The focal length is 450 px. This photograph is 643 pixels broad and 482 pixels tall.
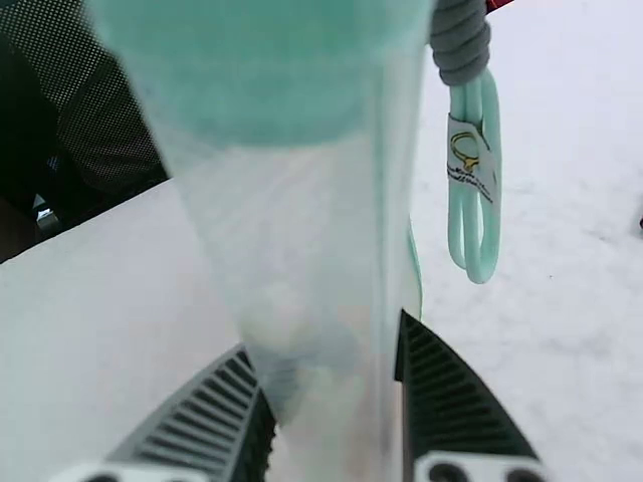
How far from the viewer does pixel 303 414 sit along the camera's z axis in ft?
0.366

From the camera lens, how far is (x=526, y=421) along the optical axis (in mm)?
189

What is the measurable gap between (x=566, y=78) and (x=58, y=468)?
16.00 inches

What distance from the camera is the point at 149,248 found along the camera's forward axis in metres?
0.368

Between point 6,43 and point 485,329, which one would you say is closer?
point 485,329

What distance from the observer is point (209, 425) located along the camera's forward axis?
0.089m

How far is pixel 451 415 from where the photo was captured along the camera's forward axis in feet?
0.290

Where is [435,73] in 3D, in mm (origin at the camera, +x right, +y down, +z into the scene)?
(93, -137, 377)

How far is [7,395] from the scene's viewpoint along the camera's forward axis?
0.318 m

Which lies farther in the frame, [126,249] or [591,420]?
[126,249]

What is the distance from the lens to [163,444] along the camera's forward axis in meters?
0.082

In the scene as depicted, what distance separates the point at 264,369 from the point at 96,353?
0.254 metres

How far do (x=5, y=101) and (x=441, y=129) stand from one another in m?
0.572

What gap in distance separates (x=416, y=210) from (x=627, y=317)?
4.93 inches

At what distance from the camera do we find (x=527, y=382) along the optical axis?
19.9 centimetres

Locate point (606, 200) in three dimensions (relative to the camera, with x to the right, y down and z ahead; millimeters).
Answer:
(151, -20, 243)

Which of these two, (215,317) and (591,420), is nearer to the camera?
(591,420)

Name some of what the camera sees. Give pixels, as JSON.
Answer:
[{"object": "small label", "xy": [471, 162]}, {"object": "pouch", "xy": [302, 181]}]
